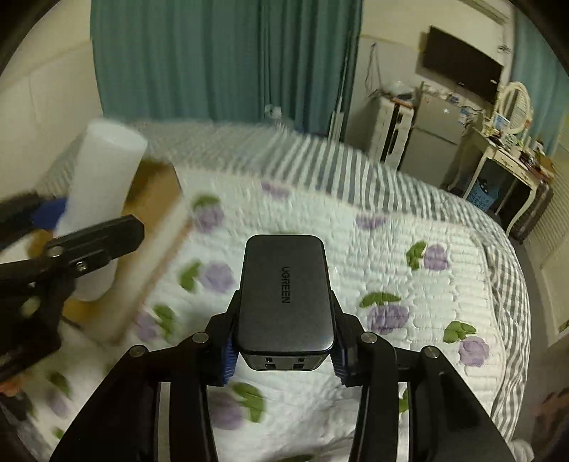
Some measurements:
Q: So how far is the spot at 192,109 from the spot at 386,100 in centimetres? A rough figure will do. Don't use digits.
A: one hundred thirty-two centimetres
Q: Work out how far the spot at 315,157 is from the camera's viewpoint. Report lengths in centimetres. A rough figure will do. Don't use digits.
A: thirty-eight centimetres
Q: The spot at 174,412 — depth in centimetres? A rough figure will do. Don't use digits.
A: four centimetres
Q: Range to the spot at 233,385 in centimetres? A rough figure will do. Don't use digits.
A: eighteen centimetres
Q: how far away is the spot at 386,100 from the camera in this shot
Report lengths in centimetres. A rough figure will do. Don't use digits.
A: one hundred eighteen centimetres
